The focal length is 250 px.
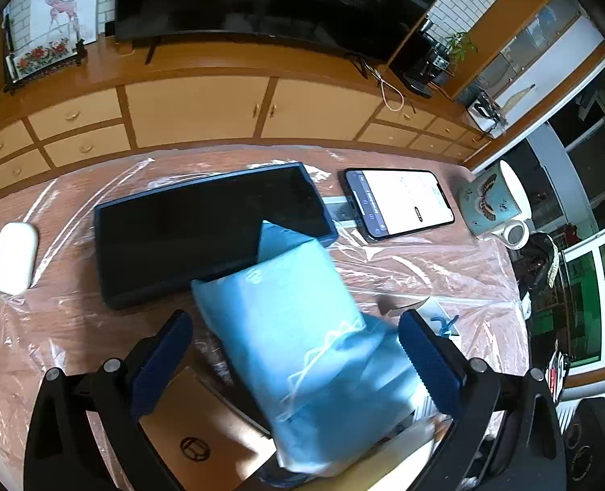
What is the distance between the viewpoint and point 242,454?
0.08m

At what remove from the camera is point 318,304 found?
10.1cm

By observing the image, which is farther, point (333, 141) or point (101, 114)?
point (333, 141)

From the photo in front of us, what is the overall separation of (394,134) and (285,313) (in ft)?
5.14

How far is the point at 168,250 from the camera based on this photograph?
126mm

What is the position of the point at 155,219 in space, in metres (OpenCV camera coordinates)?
(-0.087, -0.016, 0.129)

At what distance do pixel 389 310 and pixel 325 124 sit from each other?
1.17 metres

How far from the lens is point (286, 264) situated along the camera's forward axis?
0.342 feet

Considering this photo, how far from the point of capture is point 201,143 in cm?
100.3

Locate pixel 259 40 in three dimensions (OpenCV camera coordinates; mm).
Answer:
(-174, -873, 779)

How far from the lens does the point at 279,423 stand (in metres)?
0.08

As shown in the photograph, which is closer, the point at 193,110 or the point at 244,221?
the point at 244,221

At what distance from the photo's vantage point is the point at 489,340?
0.735 feet

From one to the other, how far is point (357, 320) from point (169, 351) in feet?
0.26

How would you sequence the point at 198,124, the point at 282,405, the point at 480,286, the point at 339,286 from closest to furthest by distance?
the point at 282,405 → the point at 339,286 → the point at 480,286 → the point at 198,124

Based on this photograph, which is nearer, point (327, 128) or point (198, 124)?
point (198, 124)

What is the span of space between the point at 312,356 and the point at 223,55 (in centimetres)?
99.0

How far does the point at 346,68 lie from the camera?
92.7 centimetres

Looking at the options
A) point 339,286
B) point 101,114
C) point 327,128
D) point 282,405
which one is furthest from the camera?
point 327,128

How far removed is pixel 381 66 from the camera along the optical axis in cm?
99.9

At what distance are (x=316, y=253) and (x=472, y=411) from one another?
0.288 ft

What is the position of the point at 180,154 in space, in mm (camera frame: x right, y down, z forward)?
(-93, -71, 166)

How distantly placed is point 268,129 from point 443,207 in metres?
1.01
